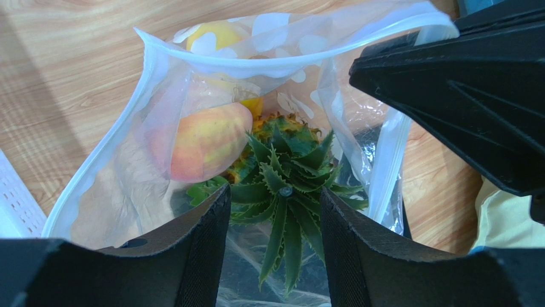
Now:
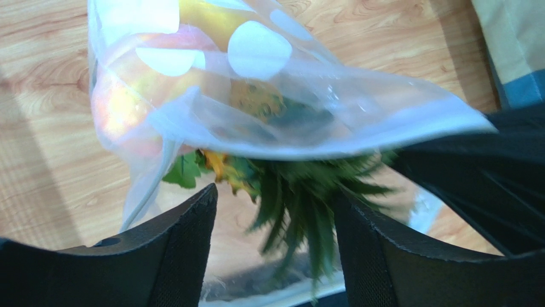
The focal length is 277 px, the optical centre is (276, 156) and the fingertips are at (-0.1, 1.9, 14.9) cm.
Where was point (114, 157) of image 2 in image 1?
[105, 59]
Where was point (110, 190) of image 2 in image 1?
[103, 91]
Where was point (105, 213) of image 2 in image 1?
[100, 114]
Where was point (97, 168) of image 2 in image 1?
[88, 69]
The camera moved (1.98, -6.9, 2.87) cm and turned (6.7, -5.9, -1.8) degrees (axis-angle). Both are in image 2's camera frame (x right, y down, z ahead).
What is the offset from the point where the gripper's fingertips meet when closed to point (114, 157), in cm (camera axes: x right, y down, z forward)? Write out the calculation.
In image 1: (105, 59)
Lens distortion: small
Corrected for the turn = (105, 59) rotated by (-6.7, 5.9, 1.8) degrees = (149, 94)
Shift in y = 94 − 157 = -63 px
Pixels from centre = 94 − 156 = -62 px
Depth = (focal length × move down − pixels from centre × move ahead) / shift = (277 × (-6.9) − (-62) × 2.87) / (-63) = (-1911.3 − (-177.94)) / (-63) = -1733.36 / (-63) = 27.5 cm
Right of the camera ≈ -16.2 cm
Down from the camera ≈ 0.2 cm
From the fingertips = (right, down, depth) − fingertips = (-16.2, 0.2, 27.5) − (-0.1, 1.9, 14.9) = (-16.1, -1.7, 12.6) cm
Between the fingers? no
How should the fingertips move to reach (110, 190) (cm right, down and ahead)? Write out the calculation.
In image 1: (103, 91)
Lens distortion: small
Corrected for the turn = (103, 91) rotated by (-6.7, 5.9, 1.8) degrees = (145, 122)
Shift in y = 122 − 190 = -68 px
Pixels from centre = 122 − 156 = -34 px
Depth = (focal length × move down − pixels from centre × move ahead) / shift = (277 × (-6.9) − (-34) × 2.87) / (-68) = (-1911.3 − (-97.58)) / (-68) = -1813.72 / (-68) = 26.7 cm
Right of the camera ≈ -16.2 cm
Down from the camera ≈ 3.3 cm
From the fingertips = (right, down, depth) − fingertips = (-16.2, 3.3, 26.7) − (-0.1, 1.9, 14.9) = (-16.1, 1.4, 11.8) cm
Between the fingers? no
